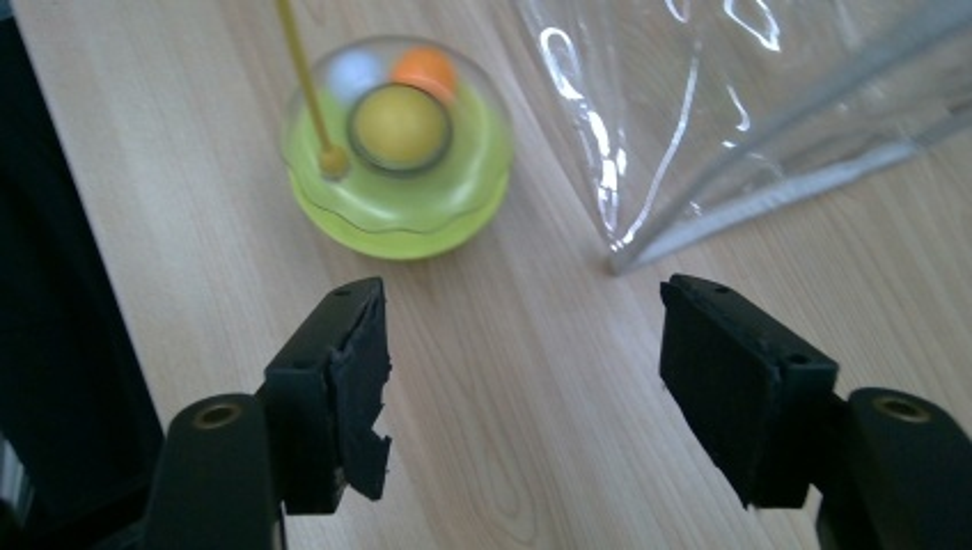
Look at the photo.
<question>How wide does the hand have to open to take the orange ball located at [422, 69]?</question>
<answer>2.1 cm</answer>
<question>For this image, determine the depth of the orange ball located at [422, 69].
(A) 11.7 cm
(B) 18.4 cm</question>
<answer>B</answer>
